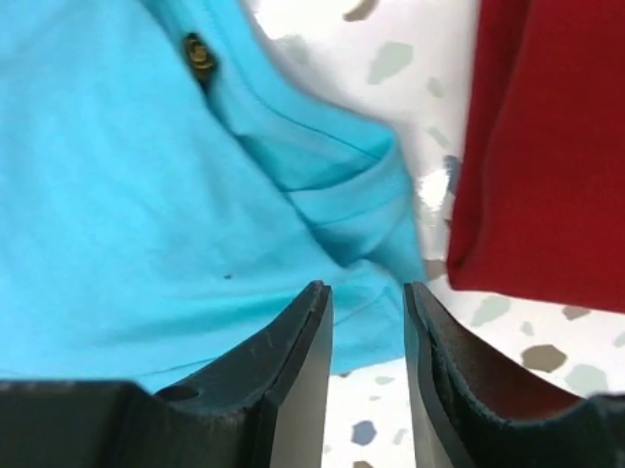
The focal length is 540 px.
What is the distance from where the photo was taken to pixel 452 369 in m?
0.083

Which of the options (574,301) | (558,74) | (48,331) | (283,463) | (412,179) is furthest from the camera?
(48,331)

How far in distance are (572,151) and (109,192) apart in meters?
0.183

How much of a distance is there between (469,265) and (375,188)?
4.8 cm

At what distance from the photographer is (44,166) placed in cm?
23.5

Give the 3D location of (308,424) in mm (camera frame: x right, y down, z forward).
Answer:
(-1, 34, 98)

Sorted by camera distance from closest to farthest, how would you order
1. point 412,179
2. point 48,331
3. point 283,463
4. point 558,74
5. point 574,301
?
point 283,463 → point 558,74 → point 574,301 → point 412,179 → point 48,331

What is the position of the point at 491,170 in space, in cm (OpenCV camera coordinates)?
(6.1, -2.1, 17.8)

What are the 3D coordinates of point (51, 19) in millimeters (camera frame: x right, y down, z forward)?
(-98, -81, 213)

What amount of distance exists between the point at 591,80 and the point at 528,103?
2.0 centimetres

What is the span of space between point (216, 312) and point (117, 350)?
5.5 centimetres

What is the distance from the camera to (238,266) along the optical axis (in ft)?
0.781

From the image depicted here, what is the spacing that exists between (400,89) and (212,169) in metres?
0.083

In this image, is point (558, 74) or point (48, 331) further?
point (48, 331)

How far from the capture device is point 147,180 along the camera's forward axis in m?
0.233

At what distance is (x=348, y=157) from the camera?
21.8 cm

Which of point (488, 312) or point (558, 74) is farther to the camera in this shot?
point (488, 312)

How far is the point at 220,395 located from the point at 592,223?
0.152 m

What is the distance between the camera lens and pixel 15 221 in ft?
0.806

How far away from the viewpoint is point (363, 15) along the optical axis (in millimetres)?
201

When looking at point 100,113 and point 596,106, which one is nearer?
point 596,106

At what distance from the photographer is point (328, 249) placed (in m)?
0.228

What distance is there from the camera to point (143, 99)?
0.722 ft
